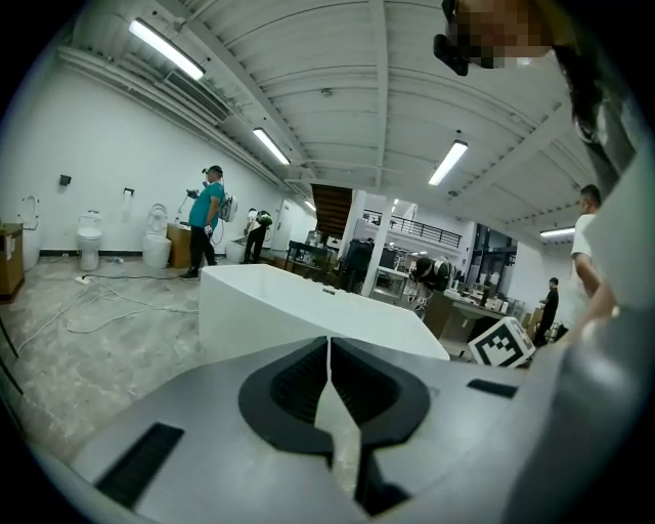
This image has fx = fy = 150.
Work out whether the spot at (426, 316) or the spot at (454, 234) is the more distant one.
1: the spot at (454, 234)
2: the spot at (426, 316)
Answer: 1
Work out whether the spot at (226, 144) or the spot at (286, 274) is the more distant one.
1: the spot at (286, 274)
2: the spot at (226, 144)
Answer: 2
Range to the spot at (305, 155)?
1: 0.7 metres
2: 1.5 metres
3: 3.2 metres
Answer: 3
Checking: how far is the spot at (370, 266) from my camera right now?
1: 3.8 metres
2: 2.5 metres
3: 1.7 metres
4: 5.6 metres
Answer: 1
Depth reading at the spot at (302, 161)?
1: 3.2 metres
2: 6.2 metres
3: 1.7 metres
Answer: 1
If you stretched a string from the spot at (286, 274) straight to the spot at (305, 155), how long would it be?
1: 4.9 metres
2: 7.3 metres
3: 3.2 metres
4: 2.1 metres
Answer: 3
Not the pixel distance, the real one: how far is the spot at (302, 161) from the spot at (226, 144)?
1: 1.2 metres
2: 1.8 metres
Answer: 2
